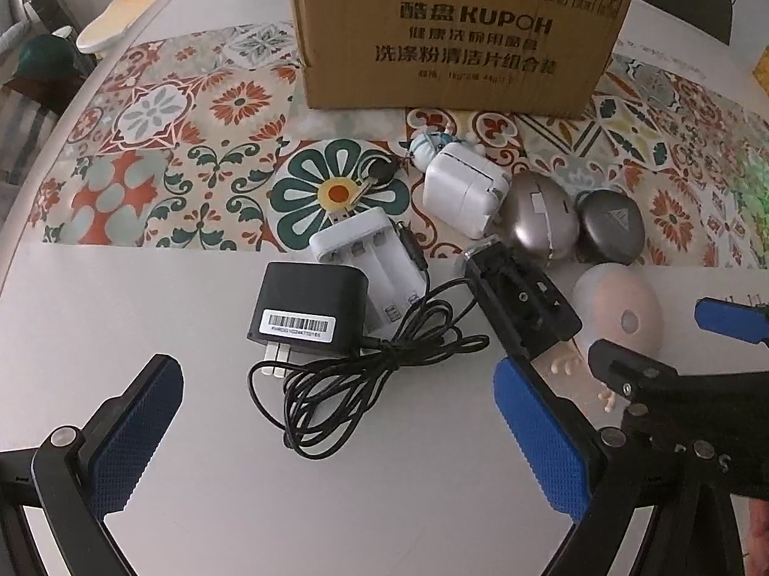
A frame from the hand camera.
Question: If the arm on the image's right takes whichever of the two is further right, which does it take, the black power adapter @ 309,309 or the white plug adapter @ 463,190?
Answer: the white plug adapter

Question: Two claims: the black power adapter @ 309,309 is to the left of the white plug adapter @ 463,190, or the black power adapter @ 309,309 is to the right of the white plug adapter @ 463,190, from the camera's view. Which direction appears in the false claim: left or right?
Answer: right

